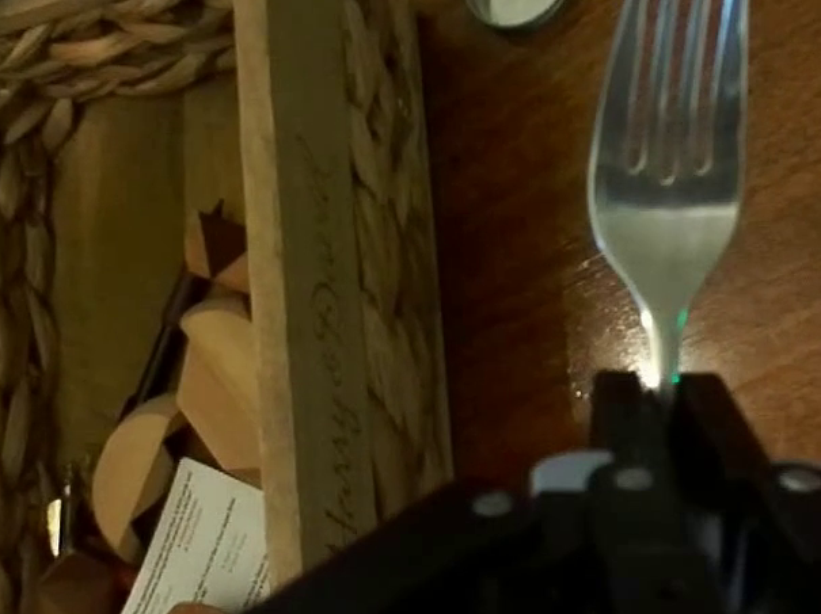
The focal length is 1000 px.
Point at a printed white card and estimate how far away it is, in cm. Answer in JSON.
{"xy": [208, 538], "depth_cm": 38.0}
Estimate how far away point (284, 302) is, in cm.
26.3
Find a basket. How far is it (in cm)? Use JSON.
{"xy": [296, 248], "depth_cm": 27.2}
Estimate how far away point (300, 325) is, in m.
0.268
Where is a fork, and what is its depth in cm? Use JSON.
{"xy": [669, 227], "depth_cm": 17.3}
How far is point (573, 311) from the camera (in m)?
0.353
